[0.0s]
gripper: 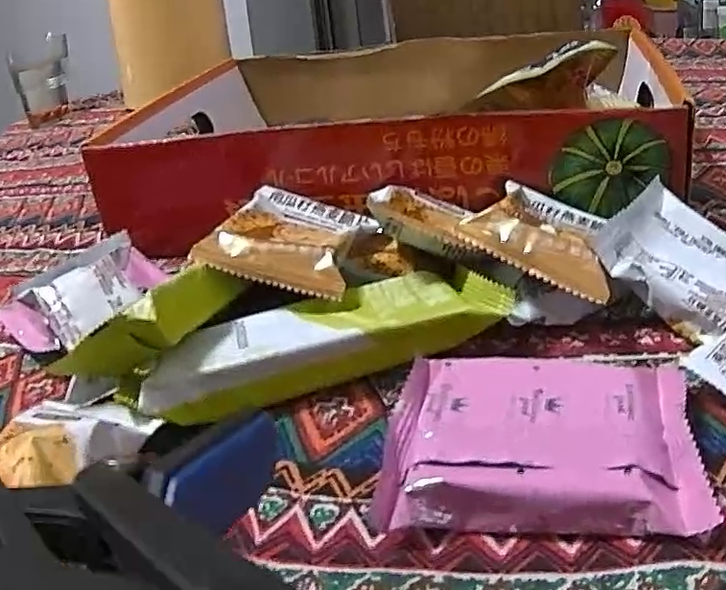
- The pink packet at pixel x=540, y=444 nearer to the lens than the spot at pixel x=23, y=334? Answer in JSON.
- {"value": true}
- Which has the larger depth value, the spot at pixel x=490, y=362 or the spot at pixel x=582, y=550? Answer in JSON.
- {"value": "spot at pixel x=490, y=362"}
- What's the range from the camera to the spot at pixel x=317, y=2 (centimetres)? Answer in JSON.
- {"value_cm": 369.1}
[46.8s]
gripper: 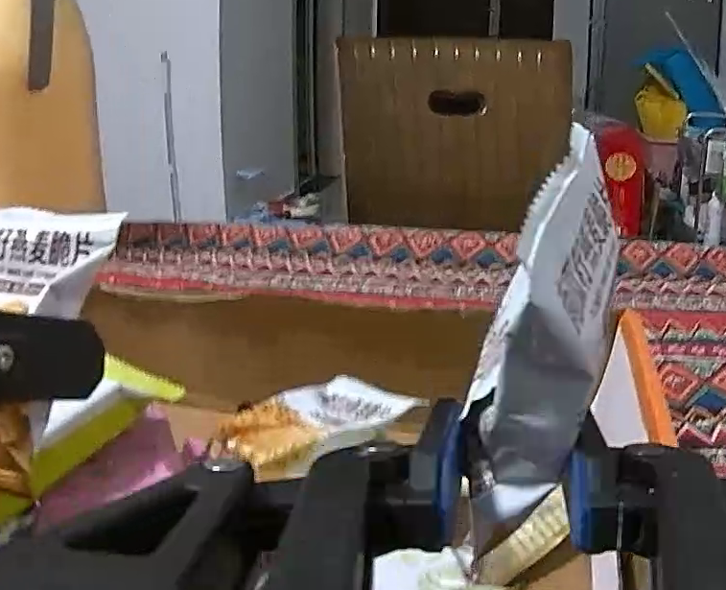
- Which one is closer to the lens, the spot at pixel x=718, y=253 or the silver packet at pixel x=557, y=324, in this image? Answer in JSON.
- {"value": "silver packet at pixel x=557, y=324"}
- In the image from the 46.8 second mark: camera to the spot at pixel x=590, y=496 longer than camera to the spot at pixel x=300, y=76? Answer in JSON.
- {"value": false}
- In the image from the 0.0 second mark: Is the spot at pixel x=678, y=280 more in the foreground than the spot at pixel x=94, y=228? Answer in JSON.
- {"value": true}
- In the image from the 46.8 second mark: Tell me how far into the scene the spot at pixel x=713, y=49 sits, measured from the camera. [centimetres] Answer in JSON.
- {"value_cm": 259.6}
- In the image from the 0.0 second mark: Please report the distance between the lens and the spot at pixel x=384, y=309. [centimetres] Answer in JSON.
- {"value_cm": 27.3}
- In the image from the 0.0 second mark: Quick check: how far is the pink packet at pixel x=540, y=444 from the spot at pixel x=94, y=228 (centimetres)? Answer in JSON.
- {"value_cm": 37.2}
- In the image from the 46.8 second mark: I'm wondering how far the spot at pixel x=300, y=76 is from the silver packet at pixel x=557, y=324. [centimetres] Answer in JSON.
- {"value_cm": 372.1}
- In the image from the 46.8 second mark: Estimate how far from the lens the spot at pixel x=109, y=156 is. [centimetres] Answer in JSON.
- {"value_cm": 298.6}
